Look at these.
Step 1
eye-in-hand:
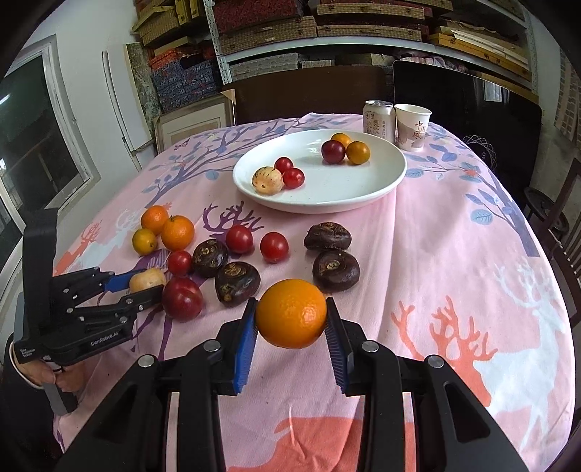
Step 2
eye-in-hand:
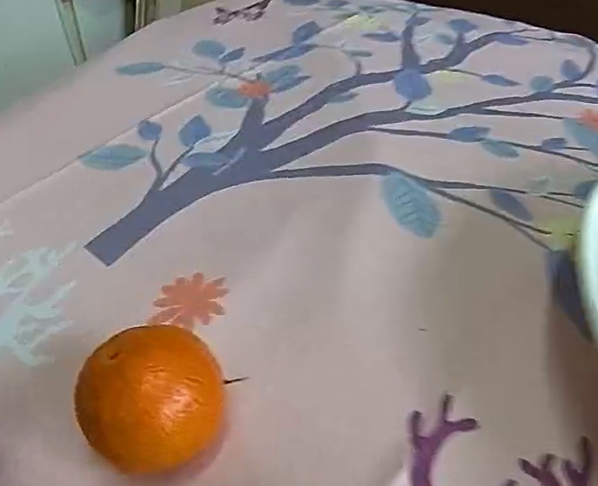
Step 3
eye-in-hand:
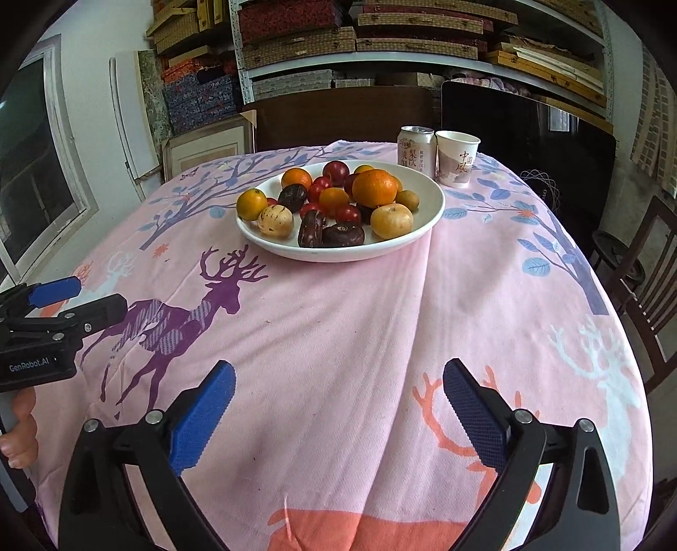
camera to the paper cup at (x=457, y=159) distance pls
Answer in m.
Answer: Maybe 0.328m.
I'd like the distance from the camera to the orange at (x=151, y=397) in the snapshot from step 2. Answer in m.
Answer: 0.141m, roughly.
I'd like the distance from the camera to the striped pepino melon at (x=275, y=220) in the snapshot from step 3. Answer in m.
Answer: It's about 0.264m away.
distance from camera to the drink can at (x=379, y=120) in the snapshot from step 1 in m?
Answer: That's 0.343m.
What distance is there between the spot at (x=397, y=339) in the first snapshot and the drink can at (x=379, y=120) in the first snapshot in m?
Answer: I'd say 0.359m.
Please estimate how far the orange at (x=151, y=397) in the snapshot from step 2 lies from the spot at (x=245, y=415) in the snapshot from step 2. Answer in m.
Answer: Estimated: 0.041m.
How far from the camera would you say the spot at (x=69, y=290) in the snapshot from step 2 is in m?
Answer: 0.228m, roughly.
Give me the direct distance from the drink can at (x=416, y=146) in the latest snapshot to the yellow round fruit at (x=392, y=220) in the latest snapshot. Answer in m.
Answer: Around 0.189m.
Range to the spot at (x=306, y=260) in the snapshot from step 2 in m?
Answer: The depth is 0.227m.
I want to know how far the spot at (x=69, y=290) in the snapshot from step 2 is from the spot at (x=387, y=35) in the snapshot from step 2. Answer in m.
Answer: Close to 0.331m.
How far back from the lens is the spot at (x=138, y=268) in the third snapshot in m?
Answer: The camera is 0.294m from the spot at (x=138, y=268) in the third snapshot.
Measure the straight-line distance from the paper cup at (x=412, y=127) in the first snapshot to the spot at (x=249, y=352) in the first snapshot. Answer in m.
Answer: About 0.416m, straight-line.
